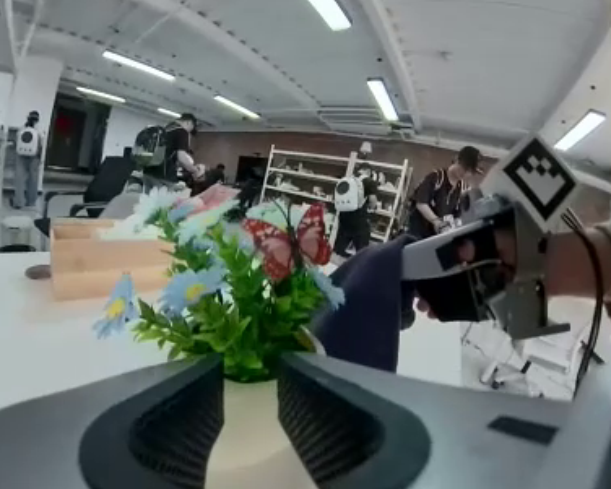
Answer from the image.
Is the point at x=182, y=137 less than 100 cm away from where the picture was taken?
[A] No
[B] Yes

[A]

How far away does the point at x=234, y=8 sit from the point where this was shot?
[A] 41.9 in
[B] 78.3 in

[B]

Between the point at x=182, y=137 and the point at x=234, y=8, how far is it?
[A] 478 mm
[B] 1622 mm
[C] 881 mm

[B]

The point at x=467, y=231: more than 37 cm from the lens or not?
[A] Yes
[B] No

[B]

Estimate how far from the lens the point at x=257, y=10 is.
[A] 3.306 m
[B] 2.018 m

[B]

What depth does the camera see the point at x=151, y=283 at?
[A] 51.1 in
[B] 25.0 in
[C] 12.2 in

[C]

